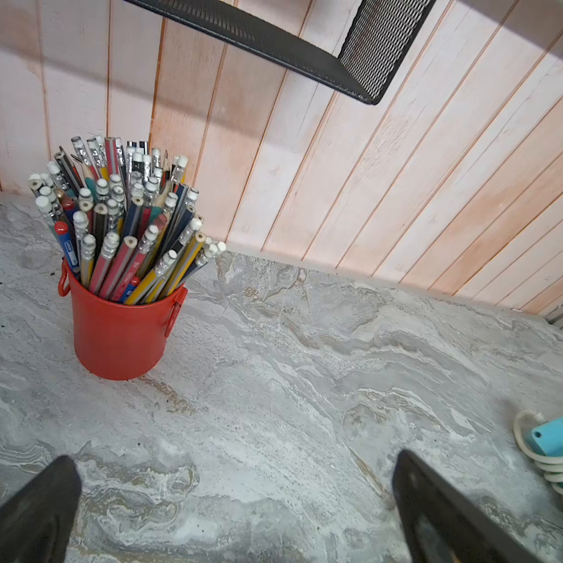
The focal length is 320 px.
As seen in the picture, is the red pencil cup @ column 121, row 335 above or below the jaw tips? Above.
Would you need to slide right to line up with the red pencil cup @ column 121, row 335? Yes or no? No.
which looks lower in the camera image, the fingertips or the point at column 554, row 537 The point at column 554, row 537.
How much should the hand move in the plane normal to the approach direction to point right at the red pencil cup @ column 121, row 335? 9 cm left, 6 cm down.
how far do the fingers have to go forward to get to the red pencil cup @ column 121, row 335 15 cm.
